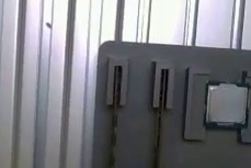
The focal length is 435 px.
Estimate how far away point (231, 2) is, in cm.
36.0
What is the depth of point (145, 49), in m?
0.351
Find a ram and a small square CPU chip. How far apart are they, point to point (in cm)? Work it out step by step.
Ram: at (159, 148), depth ≈ 35.6 cm
Small square CPU chip: at (225, 104), depth ≈ 34.8 cm
Offset across the image ≈ 6.3 cm
Depth offset = 35.6 − 34.8 = 0.8 cm
Distance = √(offset across the image² + depth offset²) = √(6.3² + 0.8²) = 6.4 cm
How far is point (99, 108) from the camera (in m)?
0.353
